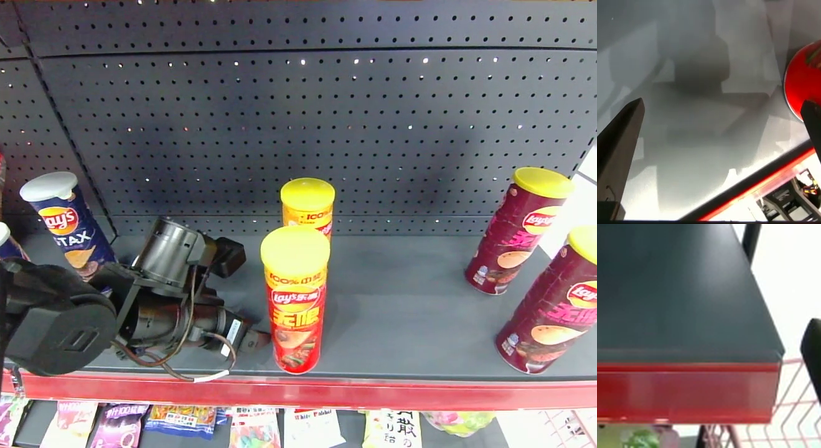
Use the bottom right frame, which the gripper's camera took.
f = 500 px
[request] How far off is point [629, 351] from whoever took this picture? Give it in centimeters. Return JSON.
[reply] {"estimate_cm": 30.7}
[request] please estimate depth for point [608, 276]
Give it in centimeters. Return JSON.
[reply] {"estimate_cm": 36.4}
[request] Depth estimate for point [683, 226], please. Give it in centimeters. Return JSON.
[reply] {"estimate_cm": 43.5}
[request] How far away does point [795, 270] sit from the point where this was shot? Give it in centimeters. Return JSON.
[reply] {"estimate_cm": 228.1}
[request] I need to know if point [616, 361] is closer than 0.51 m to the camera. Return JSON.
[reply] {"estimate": true}
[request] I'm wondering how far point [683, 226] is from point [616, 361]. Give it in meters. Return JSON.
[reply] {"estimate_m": 0.173}
